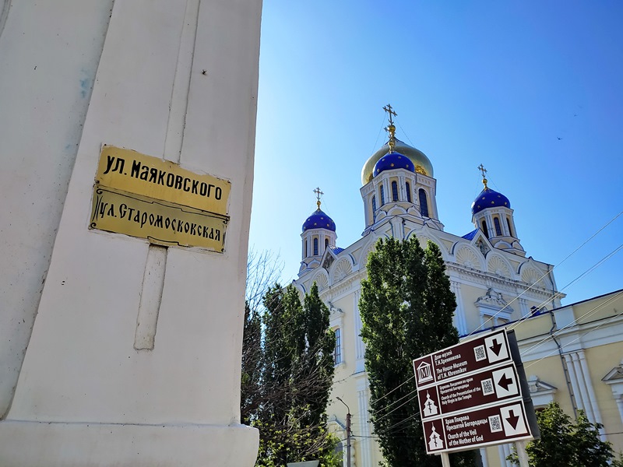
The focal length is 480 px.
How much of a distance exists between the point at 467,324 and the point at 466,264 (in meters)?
3.28

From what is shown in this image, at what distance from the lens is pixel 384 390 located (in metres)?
14.4

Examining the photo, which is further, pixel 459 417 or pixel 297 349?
pixel 297 349

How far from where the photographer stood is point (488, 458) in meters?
14.9

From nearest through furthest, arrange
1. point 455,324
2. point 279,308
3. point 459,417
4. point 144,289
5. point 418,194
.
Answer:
point 144,289, point 459,417, point 279,308, point 455,324, point 418,194

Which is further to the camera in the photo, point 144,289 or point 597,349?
point 597,349

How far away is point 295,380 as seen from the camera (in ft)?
39.9

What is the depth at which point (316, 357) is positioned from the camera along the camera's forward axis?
15281mm

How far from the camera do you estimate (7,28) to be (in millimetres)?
2098

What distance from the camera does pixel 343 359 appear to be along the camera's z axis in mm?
22516

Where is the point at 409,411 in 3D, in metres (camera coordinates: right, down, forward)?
(2.77, 5.04, 13.63)

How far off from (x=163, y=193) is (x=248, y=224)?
42 cm

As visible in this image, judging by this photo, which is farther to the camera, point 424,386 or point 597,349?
point 597,349

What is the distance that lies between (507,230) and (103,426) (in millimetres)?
29185

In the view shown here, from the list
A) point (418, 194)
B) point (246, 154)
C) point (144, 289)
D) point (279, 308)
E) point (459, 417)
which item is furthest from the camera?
point (418, 194)

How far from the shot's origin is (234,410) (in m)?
1.93

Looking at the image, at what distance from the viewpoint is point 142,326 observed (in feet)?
6.06

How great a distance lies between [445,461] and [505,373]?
2001 millimetres

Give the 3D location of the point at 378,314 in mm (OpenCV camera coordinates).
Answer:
(2187, 2642, 15625)

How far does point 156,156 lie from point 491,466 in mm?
15959

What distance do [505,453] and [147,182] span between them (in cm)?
1560

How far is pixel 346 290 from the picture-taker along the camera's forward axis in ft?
77.8

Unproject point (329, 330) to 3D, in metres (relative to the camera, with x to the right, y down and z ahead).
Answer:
(0.63, 3.51, 17.44)
